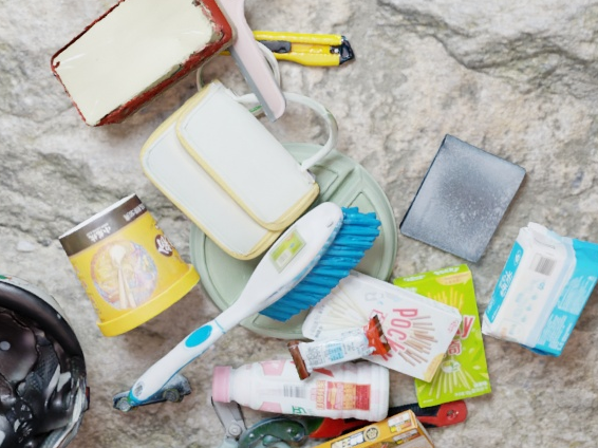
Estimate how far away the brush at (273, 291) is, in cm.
101.2
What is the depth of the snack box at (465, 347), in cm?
110.0
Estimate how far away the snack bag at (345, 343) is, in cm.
104.0
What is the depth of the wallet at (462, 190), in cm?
105.2
